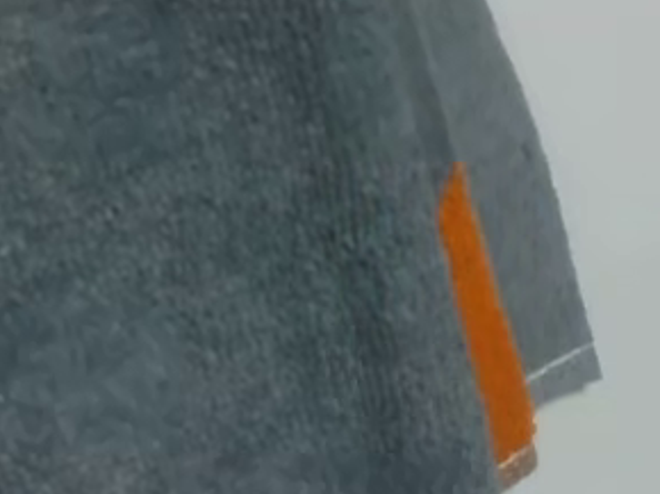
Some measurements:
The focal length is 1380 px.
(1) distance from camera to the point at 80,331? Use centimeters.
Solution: The distance between the lens and the point at 80,331 is 17.7cm.
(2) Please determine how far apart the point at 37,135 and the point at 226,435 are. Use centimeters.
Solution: As the crow flies, the point at 37,135 to the point at 226,435 is 4.8cm.
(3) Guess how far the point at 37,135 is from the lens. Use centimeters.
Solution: The camera sees the point at 37,135 at a depth of 17.1cm.
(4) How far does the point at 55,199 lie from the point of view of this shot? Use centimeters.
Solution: From the viewpoint of this photo, the point at 55,199 is 17.3cm away.
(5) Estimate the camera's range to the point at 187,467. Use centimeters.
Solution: The point at 187,467 appears at a camera distance of 18.6cm.
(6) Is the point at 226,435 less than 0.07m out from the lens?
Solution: no
